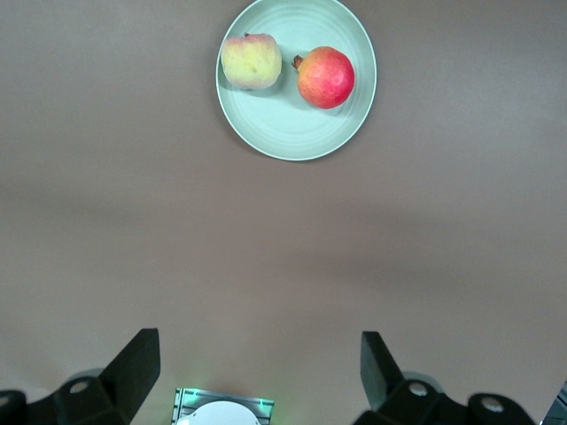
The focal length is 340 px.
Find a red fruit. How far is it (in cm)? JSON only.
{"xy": [325, 79], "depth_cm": 43.4}
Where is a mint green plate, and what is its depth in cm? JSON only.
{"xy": [272, 119], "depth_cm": 51.3}
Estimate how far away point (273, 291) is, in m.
0.605
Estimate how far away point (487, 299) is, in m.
0.625
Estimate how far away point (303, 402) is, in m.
0.685
